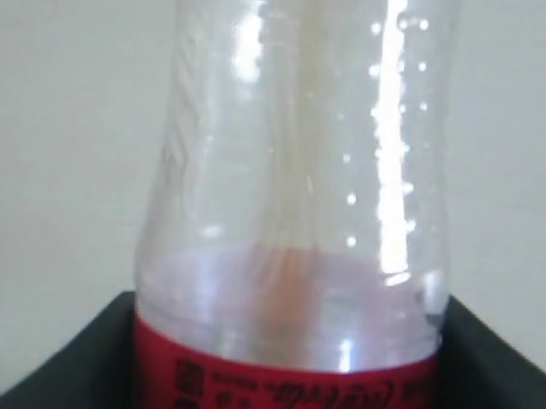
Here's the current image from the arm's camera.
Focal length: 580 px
How far does the camera sit from point (112, 342), in metres? Reply in plain English.
The z-distance from the camera to point (112, 342) is 0.096 meters.

Is point (176, 2) less than 0.82 meters out from the lens? True or false?
True.

What is the direct line distance between point (468, 181) and point (38, 362), in metres? Reply in plain English.
A straight line from point (468, 181) to point (38, 362) would be 0.263 meters long.

Estimate the true distance between point (91, 227) and point (117, 142). In metres, please. Reply in plain English.
The distance separating point (91, 227) and point (117, 142) is roughly 0.053 meters.

Let me know the depth of point (91, 227). In metres, please. Reply in plain English.
By my estimate, point (91, 227) is 0.345 meters from the camera.

